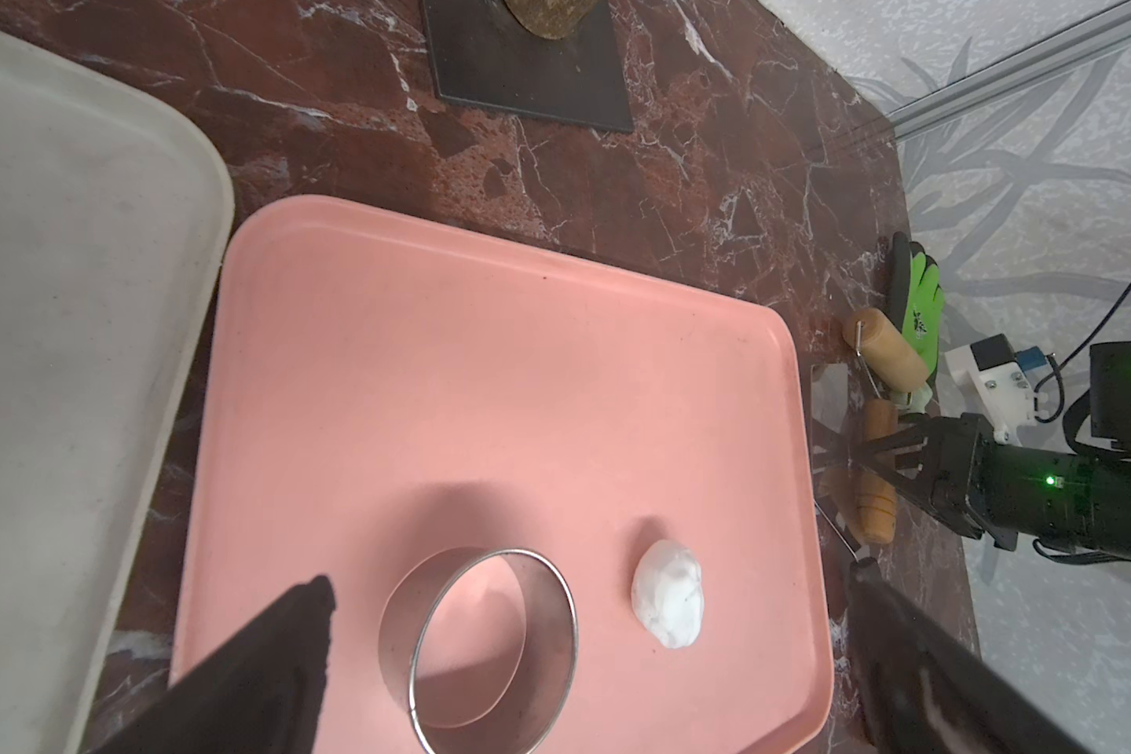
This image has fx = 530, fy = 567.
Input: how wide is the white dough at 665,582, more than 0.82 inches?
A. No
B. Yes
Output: B. Yes
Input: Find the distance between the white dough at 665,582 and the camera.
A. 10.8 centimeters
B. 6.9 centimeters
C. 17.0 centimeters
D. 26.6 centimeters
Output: D. 26.6 centimeters
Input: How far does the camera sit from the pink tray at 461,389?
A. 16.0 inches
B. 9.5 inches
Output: B. 9.5 inches
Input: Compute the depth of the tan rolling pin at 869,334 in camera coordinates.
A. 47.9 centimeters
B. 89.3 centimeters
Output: A. 47.9 centimeters
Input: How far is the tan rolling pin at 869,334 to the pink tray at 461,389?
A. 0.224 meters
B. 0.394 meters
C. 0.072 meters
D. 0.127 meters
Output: B. 0.394 meters
